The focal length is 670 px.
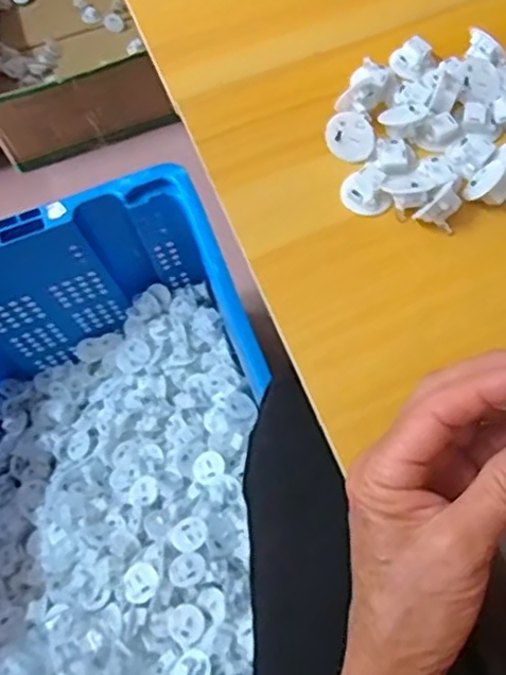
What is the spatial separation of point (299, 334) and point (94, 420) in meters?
0.559

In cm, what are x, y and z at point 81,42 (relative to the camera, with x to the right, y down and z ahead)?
(-31.2, -54.6, 123.8)

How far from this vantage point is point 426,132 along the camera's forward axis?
0.414 meters

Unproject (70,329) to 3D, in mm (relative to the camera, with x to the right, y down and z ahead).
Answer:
(-221, -18, 902)

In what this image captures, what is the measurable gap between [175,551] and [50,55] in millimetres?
933

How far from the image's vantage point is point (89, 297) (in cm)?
85.6

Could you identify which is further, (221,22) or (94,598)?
(94,598)

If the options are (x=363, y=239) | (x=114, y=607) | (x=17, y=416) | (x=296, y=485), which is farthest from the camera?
(x=17, y=416)

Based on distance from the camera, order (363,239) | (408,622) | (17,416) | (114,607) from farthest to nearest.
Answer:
1. (17,416)
2. (114,607)
3. (363,239)
4. (408,622)

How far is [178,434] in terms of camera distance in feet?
2.642

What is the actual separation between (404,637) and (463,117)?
30.5 cm

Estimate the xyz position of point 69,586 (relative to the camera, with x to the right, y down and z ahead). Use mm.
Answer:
(-172, 237, 751)

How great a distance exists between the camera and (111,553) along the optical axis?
2.403ft

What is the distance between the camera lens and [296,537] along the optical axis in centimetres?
45.3

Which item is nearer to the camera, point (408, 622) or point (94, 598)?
point (408, 622)

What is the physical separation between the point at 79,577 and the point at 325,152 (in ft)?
1.707

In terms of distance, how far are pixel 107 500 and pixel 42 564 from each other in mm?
89

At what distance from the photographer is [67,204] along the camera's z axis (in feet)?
2.401

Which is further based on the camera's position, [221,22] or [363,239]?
[221,22]

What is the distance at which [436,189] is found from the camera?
15.24 inches

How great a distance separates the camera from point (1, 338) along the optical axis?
86.4 centimetres

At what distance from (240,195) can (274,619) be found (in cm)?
26.3

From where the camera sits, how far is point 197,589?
681 millimetres
